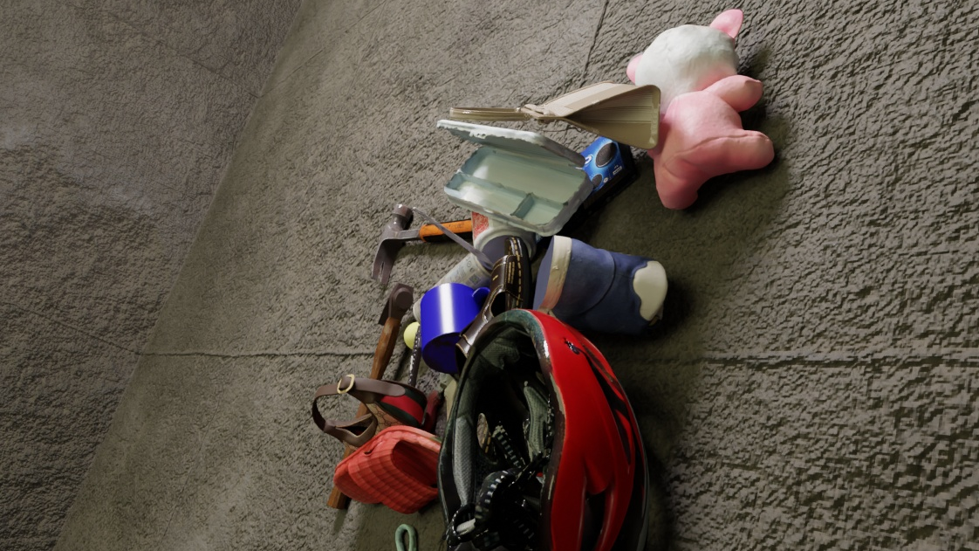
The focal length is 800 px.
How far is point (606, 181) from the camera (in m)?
0.95
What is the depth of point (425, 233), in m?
1.21
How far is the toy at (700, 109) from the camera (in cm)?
81.8
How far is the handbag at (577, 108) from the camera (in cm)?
84.0
